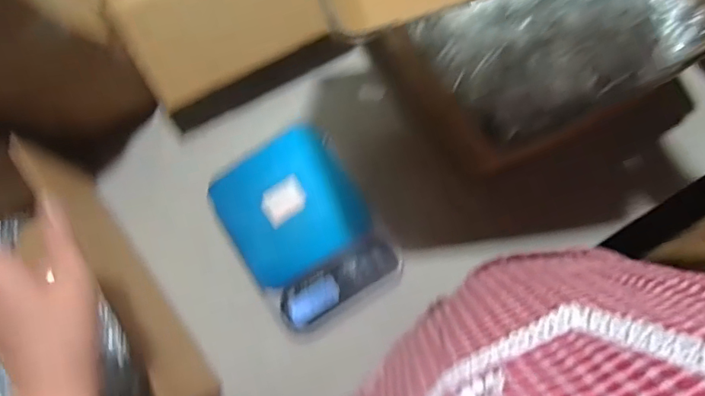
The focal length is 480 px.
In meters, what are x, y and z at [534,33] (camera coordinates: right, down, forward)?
(0.175, -0.160, 0.474)

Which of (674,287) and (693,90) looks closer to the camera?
(674,287)

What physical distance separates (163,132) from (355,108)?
0.23m

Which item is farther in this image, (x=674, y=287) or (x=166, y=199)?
(x=166, y=199)

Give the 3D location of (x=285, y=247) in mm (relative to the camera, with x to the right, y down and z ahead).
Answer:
(-71, 51, 502)

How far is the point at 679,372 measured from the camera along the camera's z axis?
0.21 metres

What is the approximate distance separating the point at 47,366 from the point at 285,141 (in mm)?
309

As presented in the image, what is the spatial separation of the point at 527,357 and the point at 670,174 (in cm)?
34.9

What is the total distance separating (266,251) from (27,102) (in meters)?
0.29

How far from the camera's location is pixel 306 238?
0.51 metres

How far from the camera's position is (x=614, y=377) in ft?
0.77

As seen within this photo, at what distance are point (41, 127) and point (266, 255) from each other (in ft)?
0.89

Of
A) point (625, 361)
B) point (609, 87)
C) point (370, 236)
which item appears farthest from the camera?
point (370, 236)

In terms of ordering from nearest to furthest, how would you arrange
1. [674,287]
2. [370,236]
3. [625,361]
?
[625,361]
[674,287]
[370,236]

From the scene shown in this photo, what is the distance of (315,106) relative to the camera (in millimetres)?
554

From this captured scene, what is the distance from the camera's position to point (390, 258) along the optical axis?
50.7cm

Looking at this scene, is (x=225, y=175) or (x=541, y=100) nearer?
(x=541, y=100)

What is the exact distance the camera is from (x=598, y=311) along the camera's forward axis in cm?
27.6

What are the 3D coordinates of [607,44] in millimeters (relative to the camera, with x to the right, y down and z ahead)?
(221, -135, 433)

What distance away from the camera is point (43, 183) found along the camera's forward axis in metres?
0.42

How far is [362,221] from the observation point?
1.662 feet

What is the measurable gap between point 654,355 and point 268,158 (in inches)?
15.01

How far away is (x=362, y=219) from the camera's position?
0.51 m
